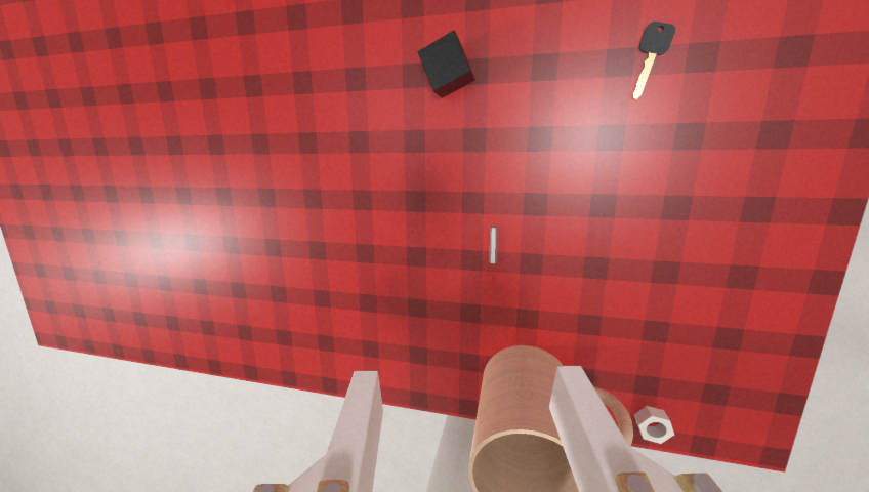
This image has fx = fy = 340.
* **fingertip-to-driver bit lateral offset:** 2 inches right.
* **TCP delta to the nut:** 8 inches right, 8 inches down and 5 inches forward.
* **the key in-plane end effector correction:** 6 inches right and 4 inches up.
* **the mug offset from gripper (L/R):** 2 inches right.
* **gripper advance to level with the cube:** 8 inches.
